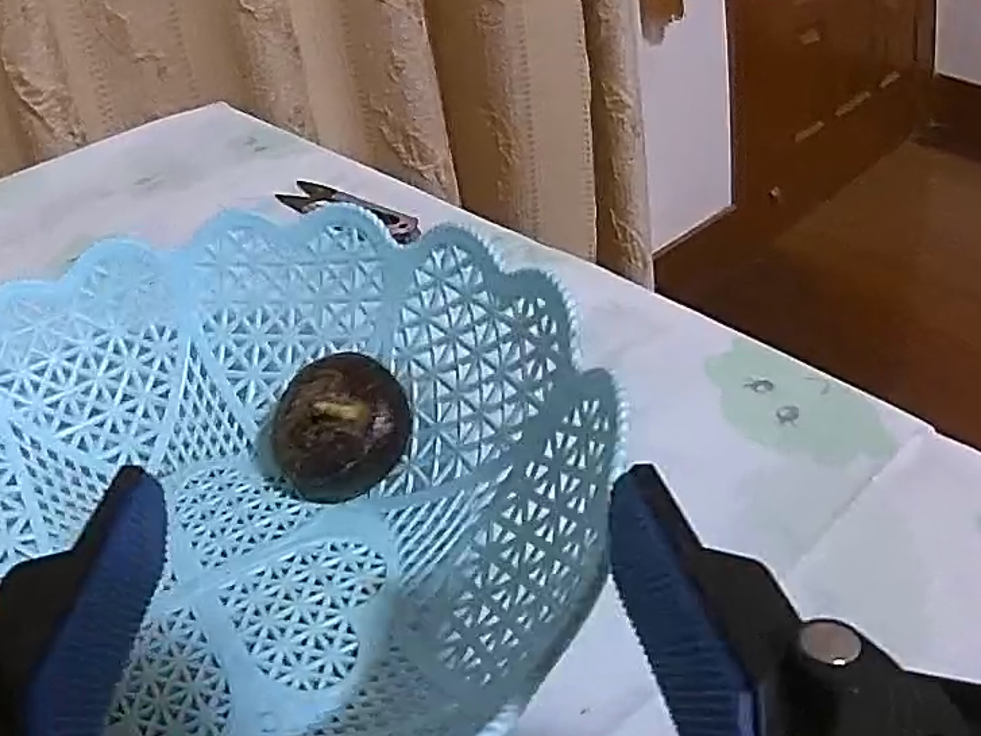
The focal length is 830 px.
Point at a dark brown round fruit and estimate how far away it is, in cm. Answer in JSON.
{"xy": [339, 424], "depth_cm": 20.9}
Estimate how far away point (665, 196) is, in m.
1.348
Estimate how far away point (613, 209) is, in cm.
102.4
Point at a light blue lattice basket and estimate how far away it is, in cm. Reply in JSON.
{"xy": [324, 662], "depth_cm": 17.6}
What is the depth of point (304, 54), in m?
0.817
